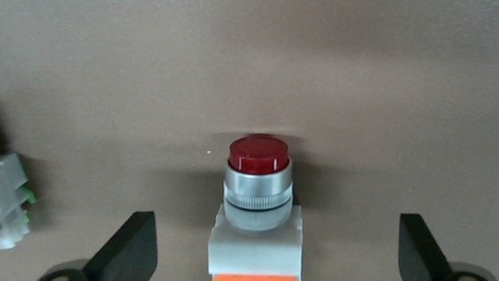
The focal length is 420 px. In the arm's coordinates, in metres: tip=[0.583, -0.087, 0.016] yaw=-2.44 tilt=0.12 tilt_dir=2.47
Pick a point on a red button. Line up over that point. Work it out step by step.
Red button: at (255, 155)
Spot straight below the gripper: (277, 237)
Error right in the image: about -0.007 m
Error up in the image: about 0.035 m
Image right, in the arm's axes = (cos(yaw), sin(yaw)) = (cos(-2.44), sin(-2.44)) = (-0.764, -0.645)
Image up, in the arm's axes = (-sin(yaw), cos(yaw)) = (0.645, -0.764)
Move = error right * image right + error up * image up = -0.007 * (-0.764, -0.645) + 0.035 * (0.645, -0.764) = (0.028, -0.022) m
New position = tip + move = (0.583, -0.087) + (0.028, -0.022) = (0.611, -0.109) m
Length of the move = sqrt(0.028^2 + (-0.022)^2) = 0.036 m
Lined up to begin with (within 0.02 m)? 0.036 >= 0.02, so no
